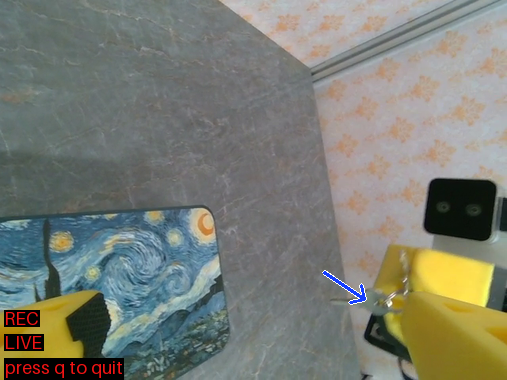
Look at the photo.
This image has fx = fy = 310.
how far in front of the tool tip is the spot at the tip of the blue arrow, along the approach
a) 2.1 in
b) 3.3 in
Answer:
a)
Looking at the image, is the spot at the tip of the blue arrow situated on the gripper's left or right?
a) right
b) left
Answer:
a)
